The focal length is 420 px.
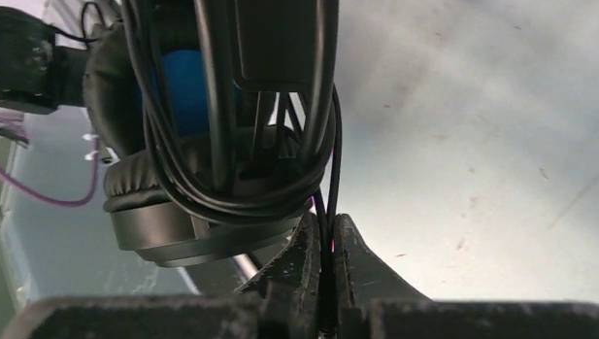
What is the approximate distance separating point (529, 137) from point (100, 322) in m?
0.21

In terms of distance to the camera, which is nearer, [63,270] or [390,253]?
[390,253]

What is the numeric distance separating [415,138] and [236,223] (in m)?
0.15

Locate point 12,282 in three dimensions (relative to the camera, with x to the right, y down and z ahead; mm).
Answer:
(-538, 212, 818)

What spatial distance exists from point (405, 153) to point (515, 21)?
0.09m

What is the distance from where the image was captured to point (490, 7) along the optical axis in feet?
0.70

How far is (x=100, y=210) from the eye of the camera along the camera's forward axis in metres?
0.55

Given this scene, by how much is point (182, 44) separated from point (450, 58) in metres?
0.15

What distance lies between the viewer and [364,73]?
271 millimetres

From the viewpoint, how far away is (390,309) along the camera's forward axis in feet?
0.11

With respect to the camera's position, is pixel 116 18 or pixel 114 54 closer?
pixel 114 54

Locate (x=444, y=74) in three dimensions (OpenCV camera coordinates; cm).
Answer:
(8.3, -5.4, 23.3)

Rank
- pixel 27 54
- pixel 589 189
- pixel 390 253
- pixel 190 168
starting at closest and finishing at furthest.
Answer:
1. pixel 190 168
2. pixel 589 189
3. pixel 390 253
4. pixel 27 54

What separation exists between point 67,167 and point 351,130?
0.51m

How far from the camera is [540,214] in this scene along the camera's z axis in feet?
0.65

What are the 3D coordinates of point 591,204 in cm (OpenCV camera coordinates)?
(13.6, 1.6, 18.3)

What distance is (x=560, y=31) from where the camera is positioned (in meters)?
0.19

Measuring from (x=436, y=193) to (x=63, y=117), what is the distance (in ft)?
1.95

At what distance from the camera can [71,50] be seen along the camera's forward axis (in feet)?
1.46

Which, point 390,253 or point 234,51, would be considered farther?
point 390,253

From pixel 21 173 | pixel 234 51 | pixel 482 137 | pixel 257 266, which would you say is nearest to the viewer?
pixel 234 51

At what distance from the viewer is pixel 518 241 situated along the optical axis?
20.5cm

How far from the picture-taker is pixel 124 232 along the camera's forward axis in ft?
0.65
